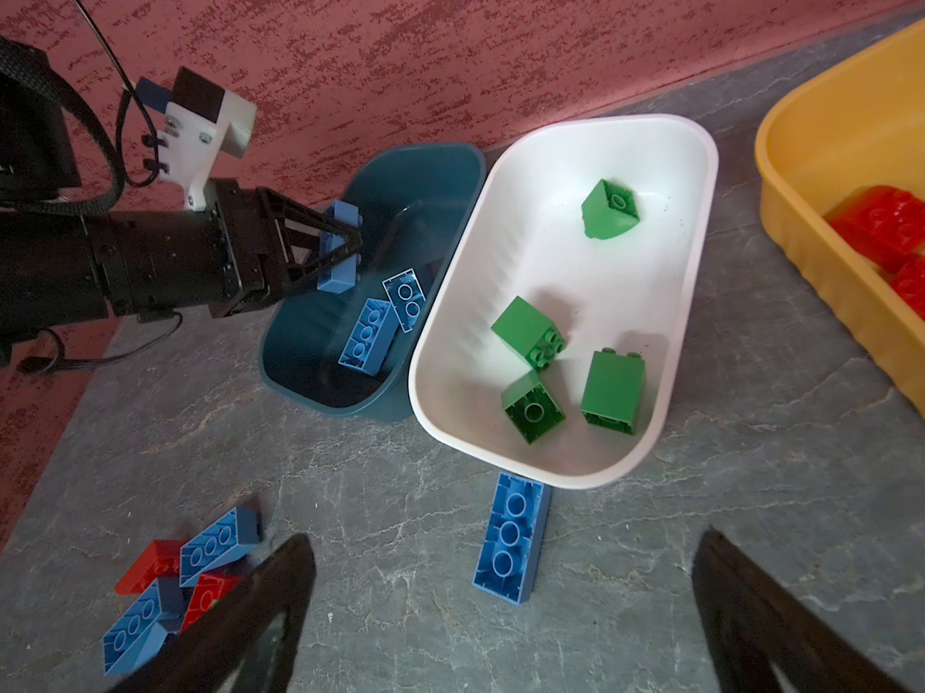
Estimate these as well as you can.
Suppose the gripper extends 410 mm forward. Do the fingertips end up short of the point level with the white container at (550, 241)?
no
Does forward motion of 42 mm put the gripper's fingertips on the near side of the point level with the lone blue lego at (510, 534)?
yes
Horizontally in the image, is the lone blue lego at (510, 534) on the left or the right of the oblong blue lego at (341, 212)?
right
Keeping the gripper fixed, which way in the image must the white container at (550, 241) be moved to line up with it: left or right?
left
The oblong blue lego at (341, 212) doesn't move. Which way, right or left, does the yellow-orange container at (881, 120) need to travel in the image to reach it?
left
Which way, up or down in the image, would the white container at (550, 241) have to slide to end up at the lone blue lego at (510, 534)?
down
